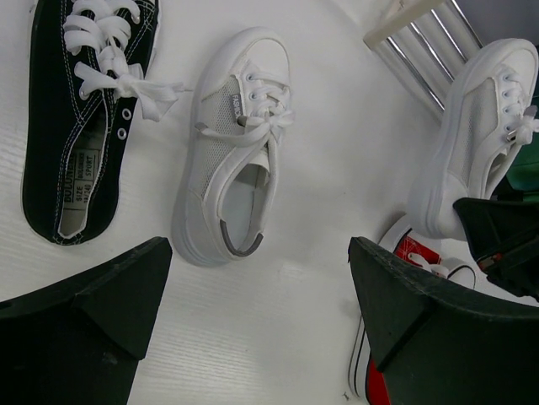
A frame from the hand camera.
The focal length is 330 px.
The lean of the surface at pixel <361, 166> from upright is 90°.
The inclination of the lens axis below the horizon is 60°.
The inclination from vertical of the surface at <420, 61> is 86°.
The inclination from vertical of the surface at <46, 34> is 56°.
